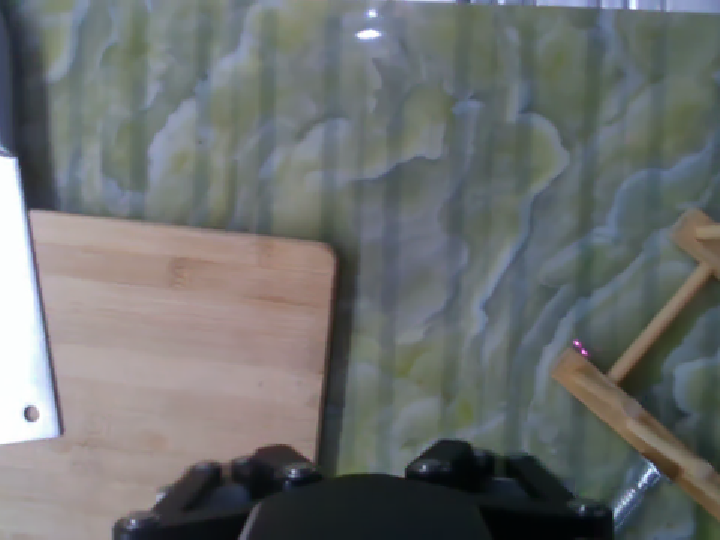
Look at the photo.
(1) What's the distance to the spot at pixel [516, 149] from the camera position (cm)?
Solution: Approximately 41.3 centimeters.
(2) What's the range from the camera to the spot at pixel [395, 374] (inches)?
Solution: That's 16.7 inches.
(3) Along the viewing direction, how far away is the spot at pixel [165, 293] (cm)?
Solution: I'd estimate 41.2 centimeters.
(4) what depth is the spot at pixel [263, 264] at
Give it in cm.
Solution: That's 40.9 centimeters.
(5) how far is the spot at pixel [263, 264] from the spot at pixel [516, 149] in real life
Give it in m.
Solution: 0.170 meters or so.
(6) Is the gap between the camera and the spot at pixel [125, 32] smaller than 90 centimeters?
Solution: Yes
